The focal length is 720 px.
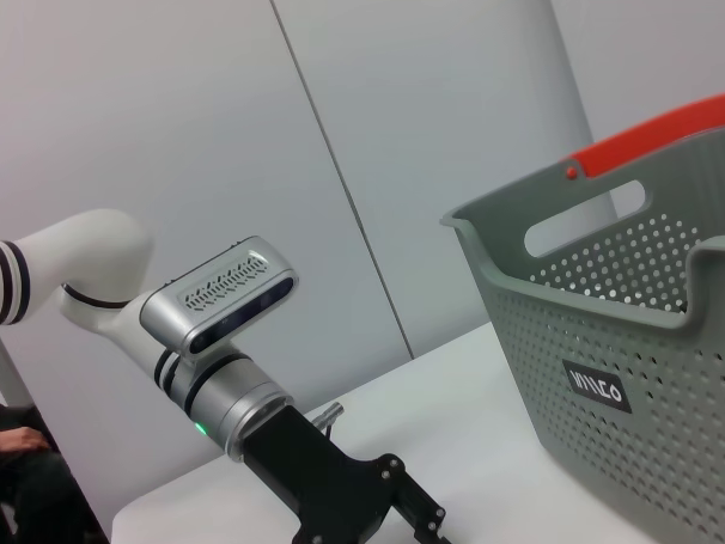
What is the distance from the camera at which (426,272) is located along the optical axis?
0.88 metres

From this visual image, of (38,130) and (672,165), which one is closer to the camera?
(672,165)

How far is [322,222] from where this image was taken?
0.84m

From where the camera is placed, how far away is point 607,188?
591 mm

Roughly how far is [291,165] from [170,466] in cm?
36.5

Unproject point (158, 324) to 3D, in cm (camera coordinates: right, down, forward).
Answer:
(-13.1, 3.4, 46.8)

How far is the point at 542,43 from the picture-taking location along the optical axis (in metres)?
0.87

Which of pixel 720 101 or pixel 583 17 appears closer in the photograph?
pixel 720 101

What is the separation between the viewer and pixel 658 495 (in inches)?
15.14

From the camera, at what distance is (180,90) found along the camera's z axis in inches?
30.68

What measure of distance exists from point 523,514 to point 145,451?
47.6cm

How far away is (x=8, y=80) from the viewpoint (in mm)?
735

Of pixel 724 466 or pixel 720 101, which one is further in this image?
pixel 720 101

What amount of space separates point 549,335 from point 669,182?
248 millimetres

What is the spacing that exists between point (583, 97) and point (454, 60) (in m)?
0.16

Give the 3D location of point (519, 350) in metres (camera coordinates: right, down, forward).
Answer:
(0.106, 0.053, 0.489)

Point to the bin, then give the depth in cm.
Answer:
[629, 349], 34.4 cm

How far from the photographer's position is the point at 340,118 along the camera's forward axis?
82.7 cm
